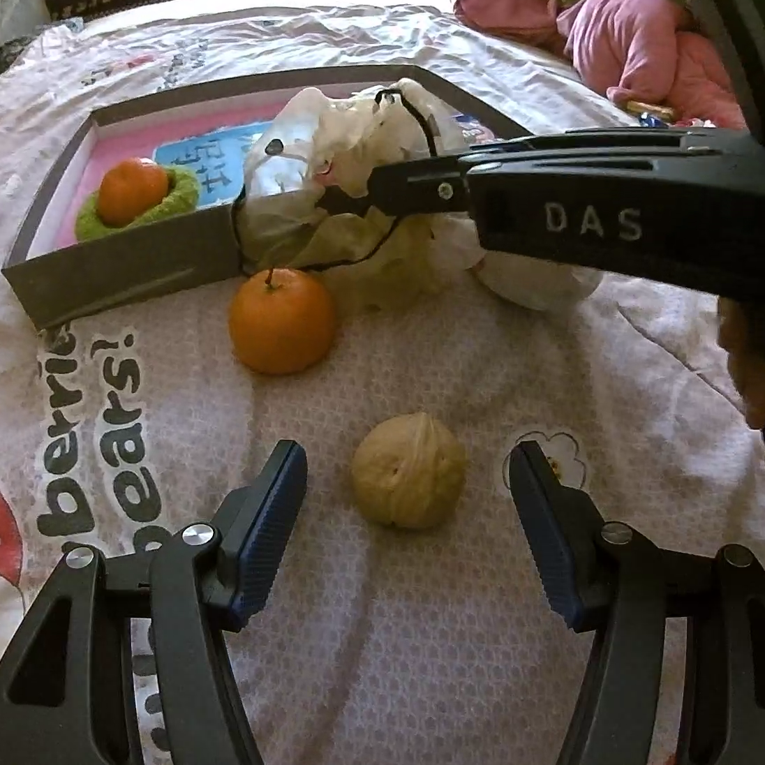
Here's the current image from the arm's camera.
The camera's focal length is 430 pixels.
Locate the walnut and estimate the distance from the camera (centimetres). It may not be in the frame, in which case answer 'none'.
409,472, 11 cm

